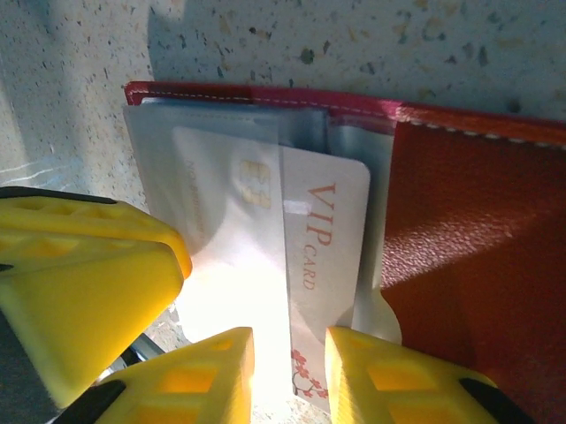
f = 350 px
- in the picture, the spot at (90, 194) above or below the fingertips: Above.
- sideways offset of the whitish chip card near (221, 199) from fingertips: Left by 18 millimeters.
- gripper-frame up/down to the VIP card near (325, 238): Up by 33 millimeters.
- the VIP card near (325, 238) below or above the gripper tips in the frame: Above.
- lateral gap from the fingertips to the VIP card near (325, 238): Right by 8 millimeters.
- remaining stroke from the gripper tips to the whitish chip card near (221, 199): 18 millimeters.
